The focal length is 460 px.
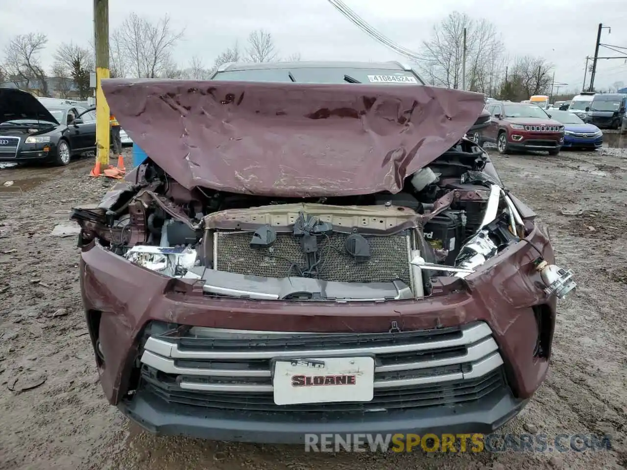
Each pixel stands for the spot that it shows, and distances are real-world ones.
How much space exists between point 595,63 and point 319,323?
49.9 meters

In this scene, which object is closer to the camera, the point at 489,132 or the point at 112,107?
the point at 112,107

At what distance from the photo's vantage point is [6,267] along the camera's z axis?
4.48 metres

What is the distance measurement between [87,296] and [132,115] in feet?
4.10

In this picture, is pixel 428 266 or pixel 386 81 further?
pixel 386 81

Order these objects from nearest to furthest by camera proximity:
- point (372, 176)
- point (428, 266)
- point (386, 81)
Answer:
point (428, 266), point (372, 176), point (386, 81)

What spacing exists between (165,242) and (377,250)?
1072 mm

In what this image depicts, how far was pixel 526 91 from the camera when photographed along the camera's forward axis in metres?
47.8

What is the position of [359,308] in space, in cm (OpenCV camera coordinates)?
(17, 27, 169)

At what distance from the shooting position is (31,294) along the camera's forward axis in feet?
12.6

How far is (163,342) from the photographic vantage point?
1697mm

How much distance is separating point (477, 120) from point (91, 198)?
6573mm

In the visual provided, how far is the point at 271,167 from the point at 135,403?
1284 millimetres

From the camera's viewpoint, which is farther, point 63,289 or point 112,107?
point 63,289

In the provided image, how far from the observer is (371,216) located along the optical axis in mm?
2246

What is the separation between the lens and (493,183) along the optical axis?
9.11 feet

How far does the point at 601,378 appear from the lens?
8.75 ft

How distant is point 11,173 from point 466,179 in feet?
35.0

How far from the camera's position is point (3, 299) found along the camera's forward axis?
375cm

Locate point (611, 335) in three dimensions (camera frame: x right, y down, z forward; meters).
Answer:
(2.01, 0.68, 3.14)

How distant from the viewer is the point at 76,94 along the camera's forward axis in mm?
33125

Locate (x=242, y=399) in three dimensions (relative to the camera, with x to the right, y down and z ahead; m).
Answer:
(-0.27, 0.62, 1.76)

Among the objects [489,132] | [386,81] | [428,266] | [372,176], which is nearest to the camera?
[428,266]
